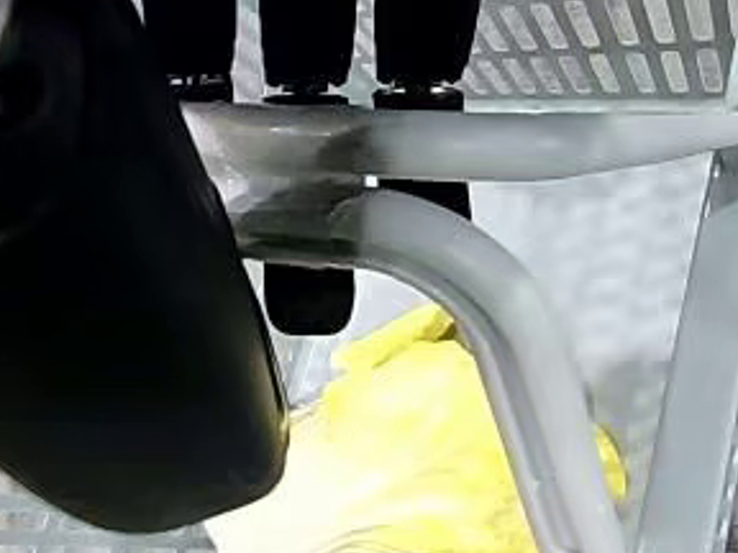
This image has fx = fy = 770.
camera depth of the point at [705, 37] - 32.7 cm
the point at [521, 410] depth estimate - 12.8 cm
which nearer the point at [572, 436] or the point at [618, 290] - The point at [572, 436]
true distance the point at [70, 474] to the point at [705, 37] - 32.3 cm
estimated depth of the point at [667, 142] - 15.0 cm
